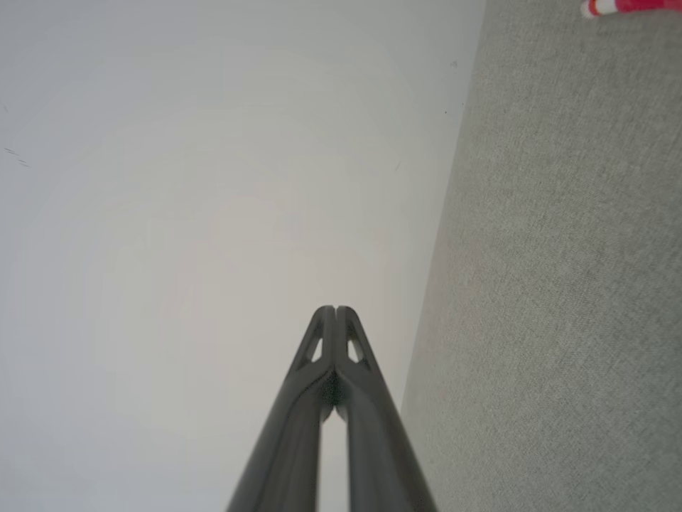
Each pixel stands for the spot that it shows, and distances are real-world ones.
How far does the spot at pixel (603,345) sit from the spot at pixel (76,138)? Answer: 62.5 cm
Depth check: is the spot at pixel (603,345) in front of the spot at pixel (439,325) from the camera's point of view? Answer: yep
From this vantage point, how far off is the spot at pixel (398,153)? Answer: 57.6 cm
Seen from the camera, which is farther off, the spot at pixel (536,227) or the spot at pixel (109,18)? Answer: the spot at pixel (109,18)
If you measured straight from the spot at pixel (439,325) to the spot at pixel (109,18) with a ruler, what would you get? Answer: 55.1 cm
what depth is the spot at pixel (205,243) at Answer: 61.2 cm
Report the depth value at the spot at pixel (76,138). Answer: 48.5 cm
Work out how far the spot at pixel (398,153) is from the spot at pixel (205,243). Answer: 36.2 cm
